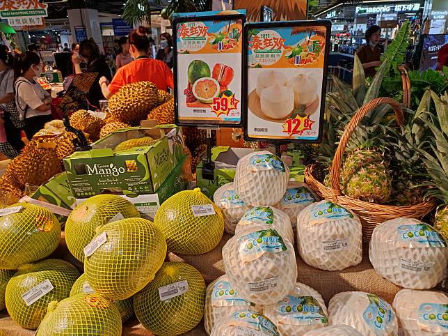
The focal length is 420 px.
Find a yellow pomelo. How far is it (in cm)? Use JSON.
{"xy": [125, 258], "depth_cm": 96.5}
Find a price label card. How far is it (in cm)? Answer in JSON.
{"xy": [285, 80], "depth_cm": 121.7}
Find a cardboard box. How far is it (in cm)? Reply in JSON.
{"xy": [124, 164], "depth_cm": 114.8}
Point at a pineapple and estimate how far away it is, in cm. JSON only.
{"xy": [439, 161], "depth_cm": 113.3}
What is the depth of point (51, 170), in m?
1.459
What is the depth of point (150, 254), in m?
0.992
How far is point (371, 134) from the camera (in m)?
1.236
